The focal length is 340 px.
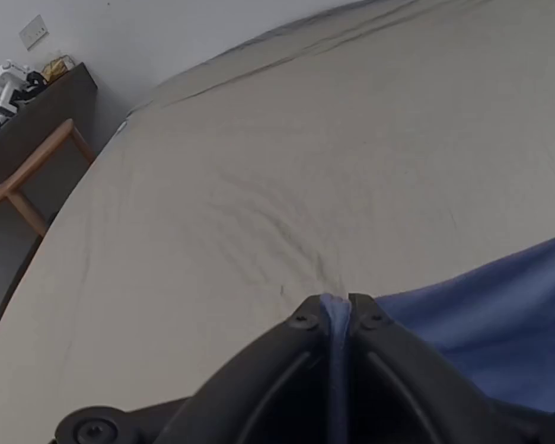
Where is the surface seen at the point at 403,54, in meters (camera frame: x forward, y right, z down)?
(0.589, 0.252, -0.338)

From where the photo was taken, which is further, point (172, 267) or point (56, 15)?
point (56, 15)

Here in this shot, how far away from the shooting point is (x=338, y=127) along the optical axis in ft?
1.65

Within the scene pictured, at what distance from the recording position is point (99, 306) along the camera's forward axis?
0.46m

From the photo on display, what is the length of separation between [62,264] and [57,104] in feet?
2.72

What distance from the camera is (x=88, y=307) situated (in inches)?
18.43

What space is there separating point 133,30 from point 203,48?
29.9 centimetres

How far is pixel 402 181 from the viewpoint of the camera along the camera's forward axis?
1.217 ft

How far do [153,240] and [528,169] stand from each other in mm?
516

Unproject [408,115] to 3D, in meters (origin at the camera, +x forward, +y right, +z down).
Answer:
(0.449, 0.192, -0.154)

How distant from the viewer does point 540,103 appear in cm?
34.0

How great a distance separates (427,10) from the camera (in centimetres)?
71.5

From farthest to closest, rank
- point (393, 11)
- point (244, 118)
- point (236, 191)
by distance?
point (393, 11), point (244, 118), point (236, 191)

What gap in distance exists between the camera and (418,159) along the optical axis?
0.38m

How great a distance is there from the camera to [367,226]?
35.2 centimetres

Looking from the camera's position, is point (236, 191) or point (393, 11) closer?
point (236, 191)

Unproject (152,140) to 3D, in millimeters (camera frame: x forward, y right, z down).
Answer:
(813, -323, -192)

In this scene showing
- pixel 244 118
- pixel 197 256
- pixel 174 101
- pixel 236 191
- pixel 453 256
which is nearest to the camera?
pixel 453 256

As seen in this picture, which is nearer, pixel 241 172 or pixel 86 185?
pixel 241 172

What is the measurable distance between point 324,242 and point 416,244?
10.0cm

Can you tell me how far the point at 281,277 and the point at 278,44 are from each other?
84.8 cm

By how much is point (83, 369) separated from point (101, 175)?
55.4cm

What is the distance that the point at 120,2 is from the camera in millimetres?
1014
